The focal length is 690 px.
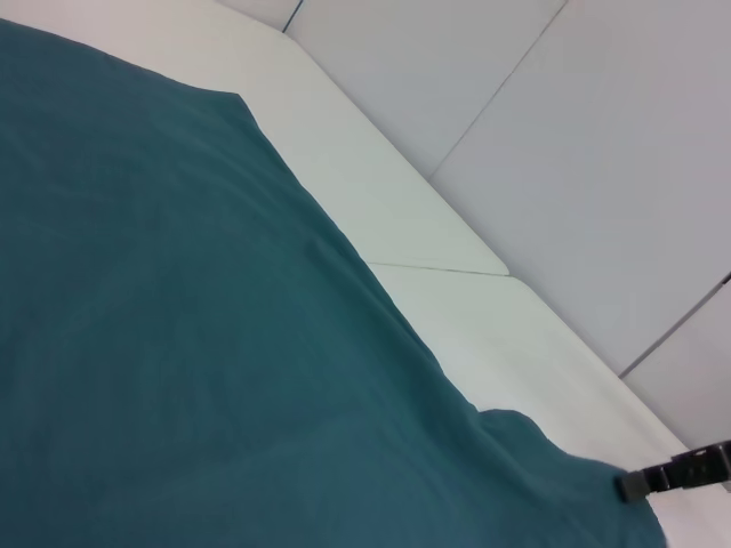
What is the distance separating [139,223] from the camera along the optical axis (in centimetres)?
46.9

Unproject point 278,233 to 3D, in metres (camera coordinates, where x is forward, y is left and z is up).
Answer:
(0.582, 0.066, 0.038)

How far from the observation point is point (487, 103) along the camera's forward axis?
96.0cm

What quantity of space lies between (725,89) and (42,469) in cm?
77.7

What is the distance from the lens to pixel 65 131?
0.50 m

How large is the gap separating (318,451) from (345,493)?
0.03m

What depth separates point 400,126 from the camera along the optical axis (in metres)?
1.05

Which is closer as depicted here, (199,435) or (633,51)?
(199,435)

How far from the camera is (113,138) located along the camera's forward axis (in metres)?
0.54

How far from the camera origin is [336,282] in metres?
0.57

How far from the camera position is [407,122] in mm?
1044

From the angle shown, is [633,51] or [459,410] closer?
[459,410]

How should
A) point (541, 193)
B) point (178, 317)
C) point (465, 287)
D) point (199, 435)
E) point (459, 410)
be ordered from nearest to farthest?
point (199, 435) → point (178, 317) → point (459, 410) → point (465, 287) → point (541, 193)

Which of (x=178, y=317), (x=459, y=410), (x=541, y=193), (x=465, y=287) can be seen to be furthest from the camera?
(x=541, y=193)

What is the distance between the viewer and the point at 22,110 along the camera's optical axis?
48.7 cm

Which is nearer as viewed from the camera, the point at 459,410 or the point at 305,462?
the point at 305,462

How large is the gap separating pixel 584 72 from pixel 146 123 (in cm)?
55.3

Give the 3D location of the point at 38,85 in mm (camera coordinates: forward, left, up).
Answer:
(526, 239, 145)

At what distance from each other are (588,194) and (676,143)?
11.4 centimetres

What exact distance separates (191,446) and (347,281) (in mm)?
266

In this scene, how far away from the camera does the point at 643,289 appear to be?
832mm

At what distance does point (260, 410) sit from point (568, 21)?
707 millimetres

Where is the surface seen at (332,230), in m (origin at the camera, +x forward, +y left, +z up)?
(0.638, 0.023, 0.045)
